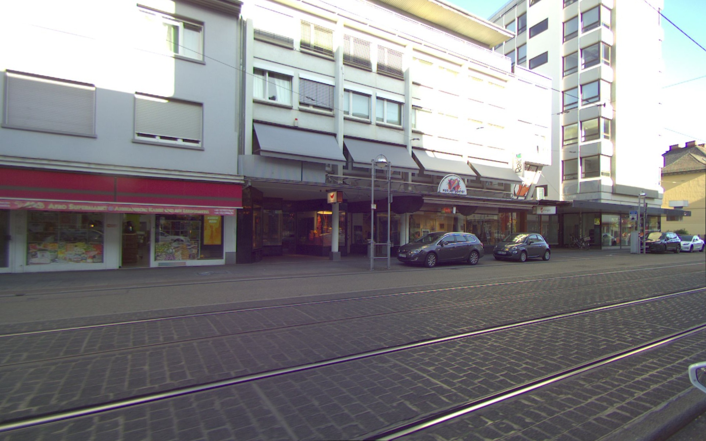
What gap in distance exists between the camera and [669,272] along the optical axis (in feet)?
42.2

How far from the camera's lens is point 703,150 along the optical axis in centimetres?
5788

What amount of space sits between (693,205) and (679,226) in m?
2.79

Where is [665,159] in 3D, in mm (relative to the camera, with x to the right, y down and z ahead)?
(50217, -9905, 58715)

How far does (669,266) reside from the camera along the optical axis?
1481 cm

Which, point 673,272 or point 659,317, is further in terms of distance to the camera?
point 673,272

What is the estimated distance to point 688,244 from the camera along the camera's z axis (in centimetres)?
3108

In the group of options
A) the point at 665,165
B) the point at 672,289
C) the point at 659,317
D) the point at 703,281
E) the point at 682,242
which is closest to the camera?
the point at 659,317

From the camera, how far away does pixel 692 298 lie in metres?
7.69

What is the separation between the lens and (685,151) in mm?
56327

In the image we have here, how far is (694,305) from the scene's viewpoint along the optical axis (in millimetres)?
6954

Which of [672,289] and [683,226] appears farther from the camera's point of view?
[683,226]

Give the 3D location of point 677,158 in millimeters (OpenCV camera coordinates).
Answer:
(42198, -8174, 47532)

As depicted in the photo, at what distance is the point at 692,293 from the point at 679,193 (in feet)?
165

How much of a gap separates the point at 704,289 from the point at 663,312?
4.23 metres

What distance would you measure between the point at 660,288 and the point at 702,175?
50.2 metres

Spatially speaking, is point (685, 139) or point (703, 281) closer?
point (703, 281)

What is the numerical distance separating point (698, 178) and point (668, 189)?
3.01 meters

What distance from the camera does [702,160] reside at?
159 feet

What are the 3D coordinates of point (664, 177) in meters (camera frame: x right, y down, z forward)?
(40.34, -5.76, 47.26)

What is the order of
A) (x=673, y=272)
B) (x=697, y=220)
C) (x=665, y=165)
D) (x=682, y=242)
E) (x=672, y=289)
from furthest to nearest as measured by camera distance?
1. (x=665, y=165)
2. (x=697, y=220)
3. (x=682, y=242)
4. (x=673, y=272)
5. (x=672, y=289)

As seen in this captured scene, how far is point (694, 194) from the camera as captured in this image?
1777 inches

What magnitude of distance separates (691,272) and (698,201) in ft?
146
